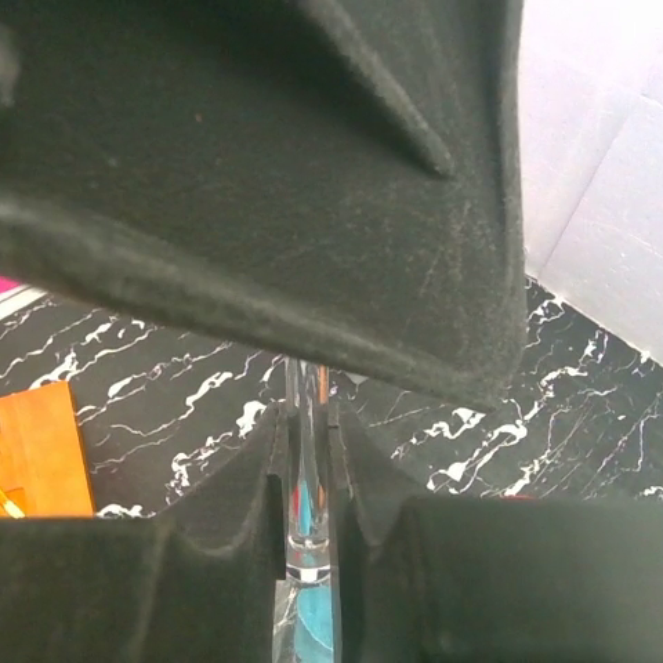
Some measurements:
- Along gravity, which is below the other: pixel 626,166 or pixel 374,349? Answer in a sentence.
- It's pixel 626,166.
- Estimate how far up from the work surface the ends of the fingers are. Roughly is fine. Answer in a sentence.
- The tips are 35 cm up.
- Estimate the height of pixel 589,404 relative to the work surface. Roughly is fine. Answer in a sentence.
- It's 0 cm up.
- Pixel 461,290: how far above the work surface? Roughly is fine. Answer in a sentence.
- Its height is 43 cm.
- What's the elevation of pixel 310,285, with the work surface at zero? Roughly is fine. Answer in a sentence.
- Its height is 44 cm.
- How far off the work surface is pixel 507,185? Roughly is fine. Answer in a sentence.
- Its height is 44 cm.
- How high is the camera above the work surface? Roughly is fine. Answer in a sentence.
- The camera is at 48 cm.
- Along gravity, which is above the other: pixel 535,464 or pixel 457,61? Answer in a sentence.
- Pixel 457,61 is higher.
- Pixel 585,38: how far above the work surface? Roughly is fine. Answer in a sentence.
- Its height is 25 cm.
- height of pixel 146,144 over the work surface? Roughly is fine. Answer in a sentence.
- Its height is 46 cm.
